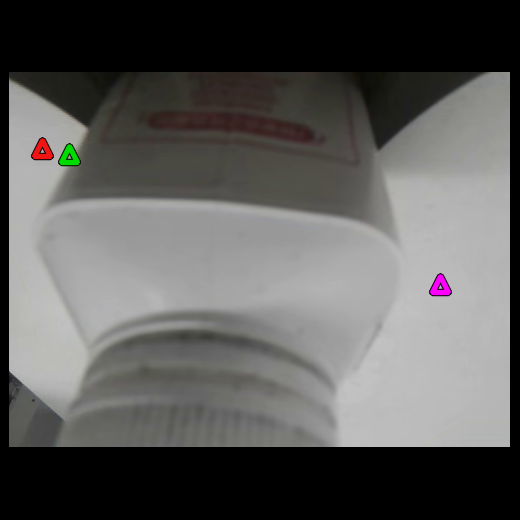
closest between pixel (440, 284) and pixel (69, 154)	pixel (69, 154)
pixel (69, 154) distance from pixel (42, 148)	0.4 in
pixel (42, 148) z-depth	6.1 in
